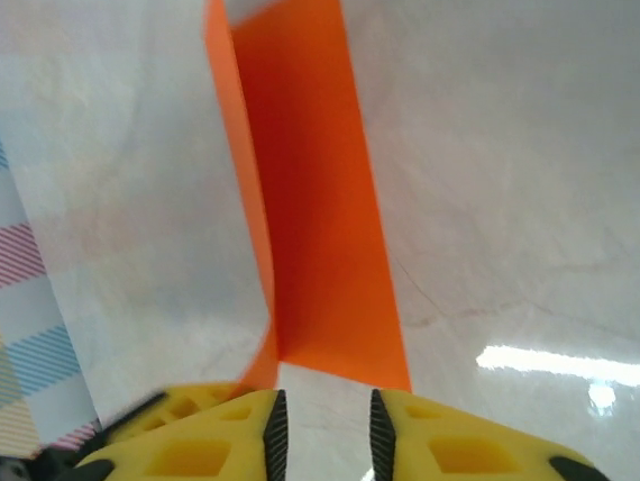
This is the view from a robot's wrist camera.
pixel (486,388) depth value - 0.18 m
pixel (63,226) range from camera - 0.53 m
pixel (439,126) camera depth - 0.16 m
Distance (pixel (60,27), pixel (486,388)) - 0.42 m
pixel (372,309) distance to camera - 0.21 m
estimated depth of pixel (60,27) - 0.37 m
